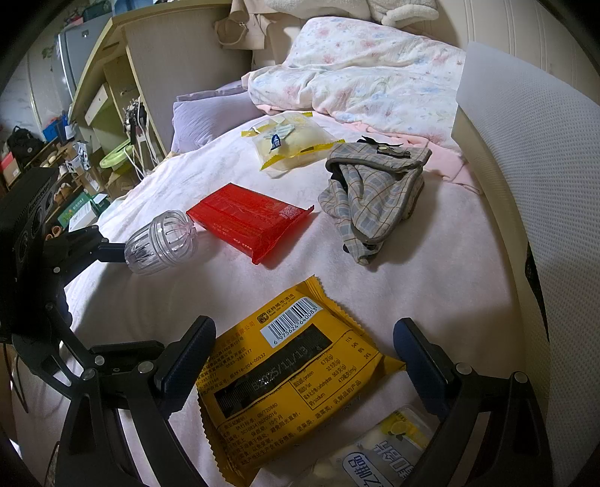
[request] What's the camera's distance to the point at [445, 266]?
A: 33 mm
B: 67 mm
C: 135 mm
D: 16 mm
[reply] C
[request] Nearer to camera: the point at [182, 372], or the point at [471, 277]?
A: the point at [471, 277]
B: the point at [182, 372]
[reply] B
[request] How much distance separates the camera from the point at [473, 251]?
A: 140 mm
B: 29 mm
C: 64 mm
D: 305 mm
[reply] A
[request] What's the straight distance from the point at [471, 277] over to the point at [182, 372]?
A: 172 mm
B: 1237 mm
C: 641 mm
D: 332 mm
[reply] A
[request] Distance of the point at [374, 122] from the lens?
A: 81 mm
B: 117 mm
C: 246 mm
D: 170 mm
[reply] C
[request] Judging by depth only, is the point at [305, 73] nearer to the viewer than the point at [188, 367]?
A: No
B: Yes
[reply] A
